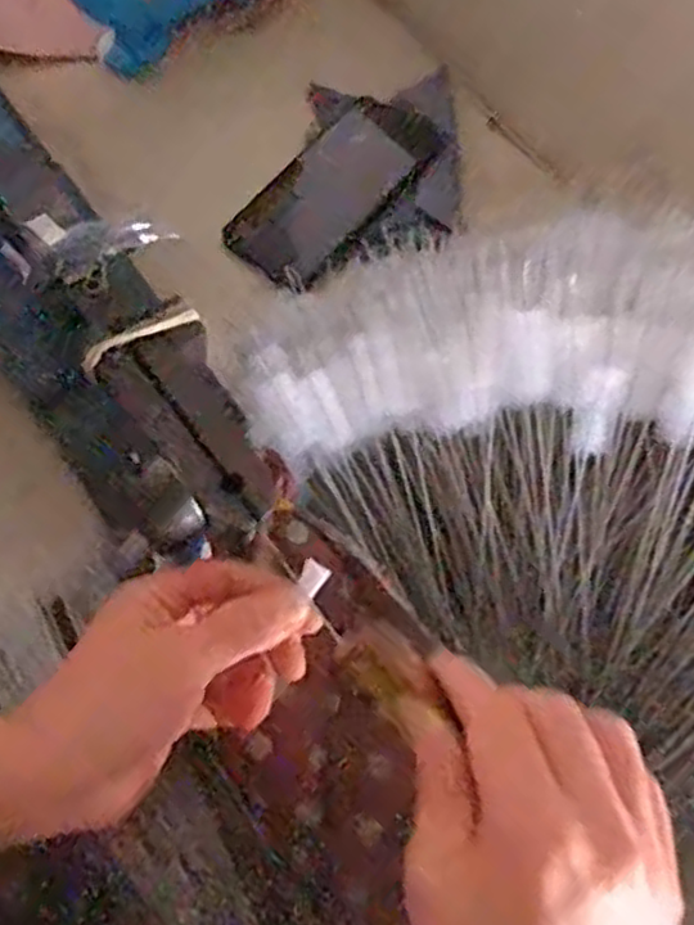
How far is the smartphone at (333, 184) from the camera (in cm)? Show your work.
Edges: (254, 270), (414, 111)
Actual span parallel to the image plane ≈ 16.0 cm
Apparent span = √((414 − 254)² + (270 − 111)²) = 226 px
Focal length ≈ 870 px
Distance from the camera = focal length × actual span / apparent span = 870 × 16.0 / 226 = 61.6 cm
